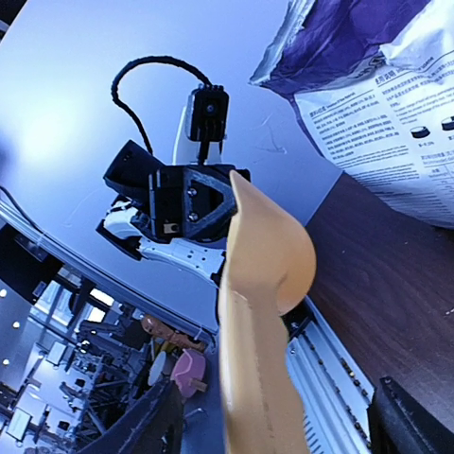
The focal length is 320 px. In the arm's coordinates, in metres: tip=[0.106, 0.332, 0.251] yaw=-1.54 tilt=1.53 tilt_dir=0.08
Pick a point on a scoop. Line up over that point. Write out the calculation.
Scoop: at (270, 267)
Where the gripper would land: (274, 396)
Offset right in the picture ≈ 0.010 m
Offset up in the picture ≈ 0.055 m
Picture right, in the arm's axes = (cos(yaw), sin(yaw)) = (cos(-1.54), sin(-1.54)) = (0.031, -1.000)
Picture up, in the arm's axes = (-sin(yaw), cos(yaw)) = (1.000, 0.031)
Move = offset right * picture right + offset up * picture up = 0.010 * (0.031, -1.000) + 0.055 * (1.000, 0.031) = (0.055, -0.008) m
Goal = tip + move = (0.106, 0.332) + (0.055, -0.008) = (0.161, 0.324) m
Distance to move = sqrt(0.055^2 + (-0.008)^2) = 0.056 m
Lined up to begin with (within 0.02 m)? 0.056 >= 0.02, so no
